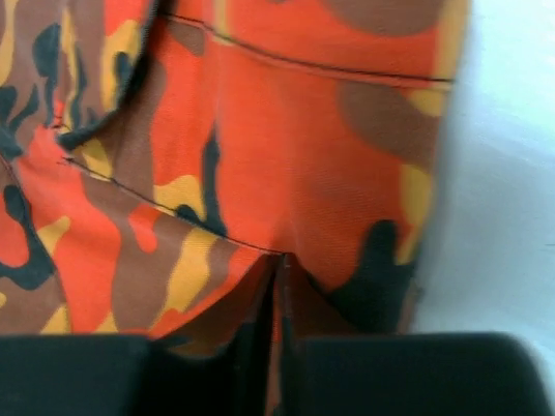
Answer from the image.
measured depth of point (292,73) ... 12.5cm
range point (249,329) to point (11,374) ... 5.2cm
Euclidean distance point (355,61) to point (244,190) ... 5.7cm
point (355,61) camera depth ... 11.5cm
